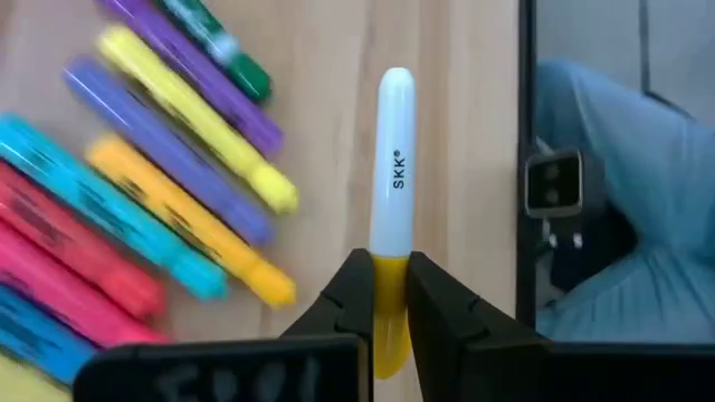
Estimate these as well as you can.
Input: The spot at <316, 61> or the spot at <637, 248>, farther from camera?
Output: The spot at <637, 248>.
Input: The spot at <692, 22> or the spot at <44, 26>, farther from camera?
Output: The spot at <692, 22>.
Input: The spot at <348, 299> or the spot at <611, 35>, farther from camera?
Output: The spot at <611, 35>.
